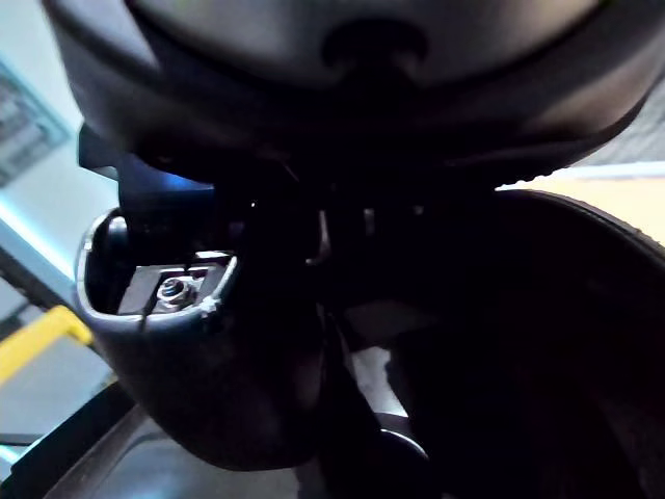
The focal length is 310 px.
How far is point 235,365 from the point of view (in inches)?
2.62

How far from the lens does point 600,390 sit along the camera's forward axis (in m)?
0.096

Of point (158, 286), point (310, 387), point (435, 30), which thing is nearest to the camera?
point (435, 30)

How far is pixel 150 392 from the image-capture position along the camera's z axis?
2.64 inches

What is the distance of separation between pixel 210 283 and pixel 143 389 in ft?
0.092

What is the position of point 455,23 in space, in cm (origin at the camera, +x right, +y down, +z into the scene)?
(1.6, -3.1, 4.3)

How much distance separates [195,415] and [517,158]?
88 millimetres

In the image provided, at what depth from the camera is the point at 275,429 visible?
0.082 meters

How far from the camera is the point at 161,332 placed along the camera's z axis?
59 mm

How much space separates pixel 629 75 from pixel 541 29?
0.020 meters

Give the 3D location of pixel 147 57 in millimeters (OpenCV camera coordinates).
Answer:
(-30, -30, 48)

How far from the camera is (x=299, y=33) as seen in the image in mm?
44

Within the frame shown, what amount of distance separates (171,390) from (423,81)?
0.076 meters

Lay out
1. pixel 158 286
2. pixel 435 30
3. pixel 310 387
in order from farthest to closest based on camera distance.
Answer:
pixel 310 387 → pixel 158 286 → pixel 435 30

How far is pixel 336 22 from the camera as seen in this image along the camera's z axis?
0.043 metres

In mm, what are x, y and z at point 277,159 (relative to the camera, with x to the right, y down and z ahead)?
(-12, -18, 62)

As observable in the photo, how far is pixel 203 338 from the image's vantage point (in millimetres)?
60

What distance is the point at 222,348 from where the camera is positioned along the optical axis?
6.3cm

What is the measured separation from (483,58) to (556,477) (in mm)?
115

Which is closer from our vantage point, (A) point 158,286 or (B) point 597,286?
(A) point 158,286

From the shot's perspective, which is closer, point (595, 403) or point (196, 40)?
point (196, 40)

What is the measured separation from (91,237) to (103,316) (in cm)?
2.1

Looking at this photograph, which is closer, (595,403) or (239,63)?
(239,63)
